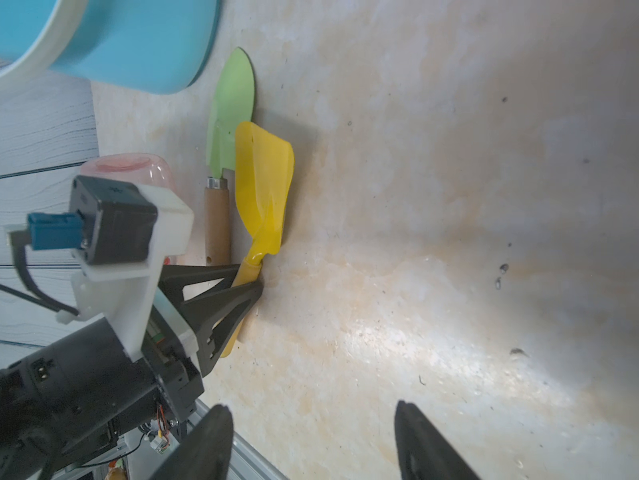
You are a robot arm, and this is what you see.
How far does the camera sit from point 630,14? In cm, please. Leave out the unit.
9.7
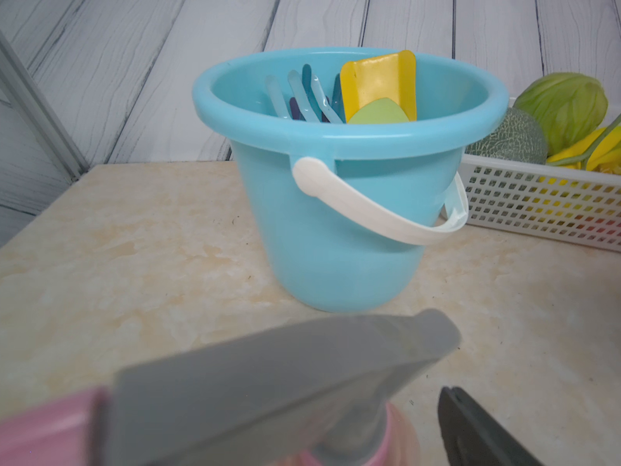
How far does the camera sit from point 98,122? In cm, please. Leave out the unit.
50.5
